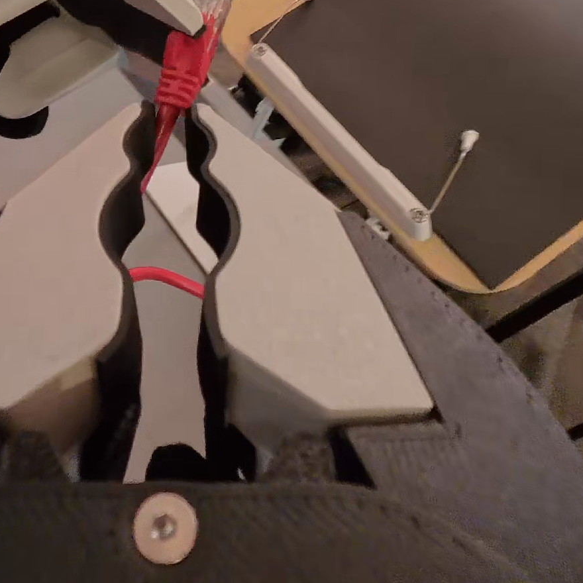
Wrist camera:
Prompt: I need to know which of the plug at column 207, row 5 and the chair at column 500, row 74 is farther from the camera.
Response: I think the chair.

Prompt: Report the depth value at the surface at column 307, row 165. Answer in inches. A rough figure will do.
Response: Maybe 93 in.

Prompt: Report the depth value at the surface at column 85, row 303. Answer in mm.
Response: 75 mm, roughly.

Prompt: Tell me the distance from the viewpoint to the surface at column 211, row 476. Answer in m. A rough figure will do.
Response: 0.39 m, roughly.

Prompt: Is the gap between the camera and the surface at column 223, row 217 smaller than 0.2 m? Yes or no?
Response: Yes

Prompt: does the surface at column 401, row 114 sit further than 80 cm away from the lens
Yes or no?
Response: No

